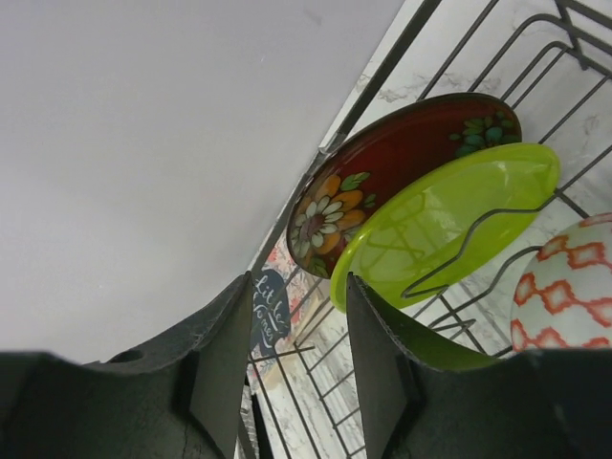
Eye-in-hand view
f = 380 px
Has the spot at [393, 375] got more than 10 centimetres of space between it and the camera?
no
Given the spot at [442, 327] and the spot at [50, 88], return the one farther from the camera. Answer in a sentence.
Of the spot at [442, 327] and the spot at [50, 88], the one with the larger depth is the spot at [442, 327].
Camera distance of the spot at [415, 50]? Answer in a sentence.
The spot at [415, 50] lies at roughly 32.8 centimetres from the camera.
